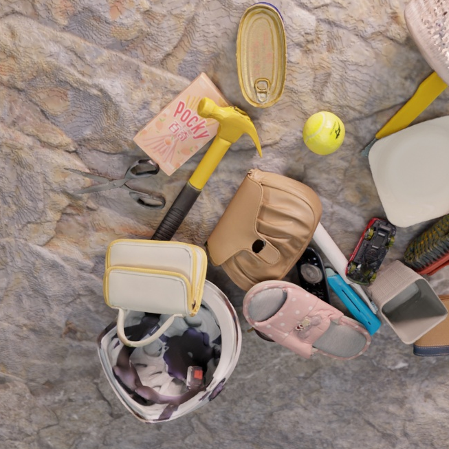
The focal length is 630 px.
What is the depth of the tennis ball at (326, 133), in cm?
97.5
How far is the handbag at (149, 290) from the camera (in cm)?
102.8
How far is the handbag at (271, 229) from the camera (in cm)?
103.1
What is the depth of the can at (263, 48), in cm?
93.8
